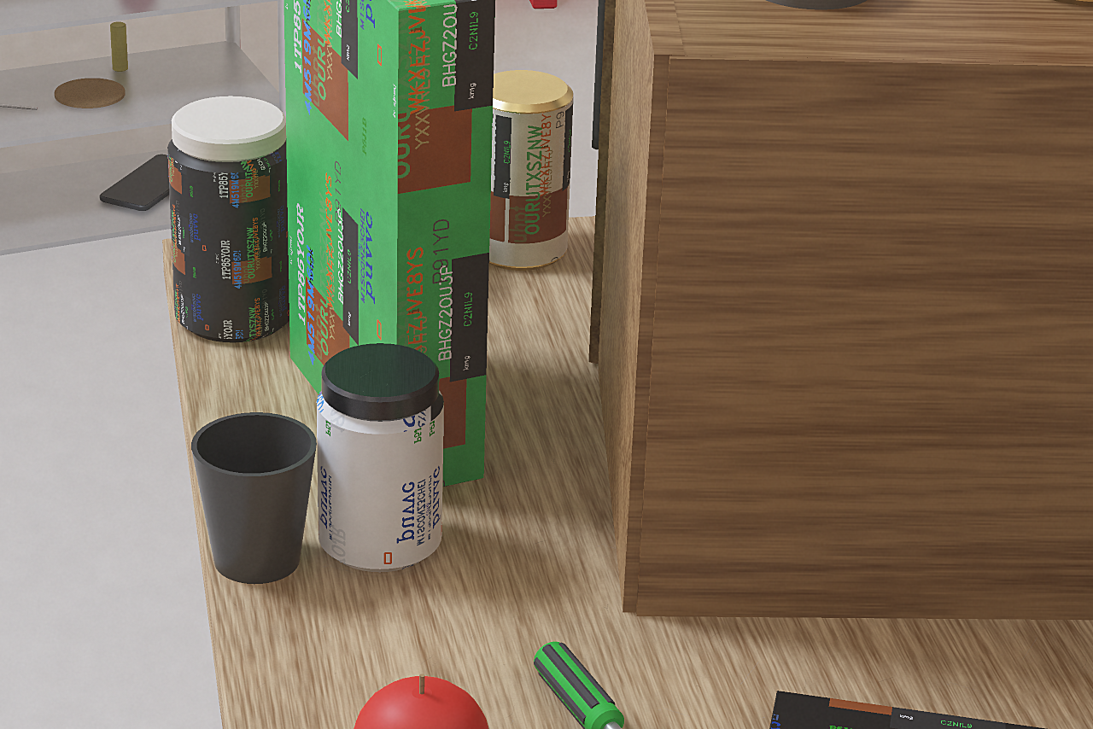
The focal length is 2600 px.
Estimate the camera's range to the spot at 1049,674.
A: 2.53 meters
B: 1.37 meters
=> B
In three-dimensional space, how far apart are the can at pixel 529,169 and the cup at pixel 254,492?
A: 0.42 meters
B: 0.80 meters
C: 2.97 meters
D: 1.54 meters
=> A
Roughly how much farther back than the jar at pixel 380,457 is the can at pixel 529,169?
A: 0.33 meters
B: 0.19 meters
C: 0.57 meters
=> A
What's farther from the viewpoint: the cup at pixel 254,492 or the spot at 577,207?
A: the spot at 577,207
B: the cup at pixel 254,492
=> A
Let me know the depth of the spot at 1030,579.
A: 0.87 meters
B: 1.40 meters
C: 2.25 meters
=> B
what's the real distance the spot at 458,702 to the jar at pixel 380,457
A: 0.20 meters
B: 0.28 meters
=> A
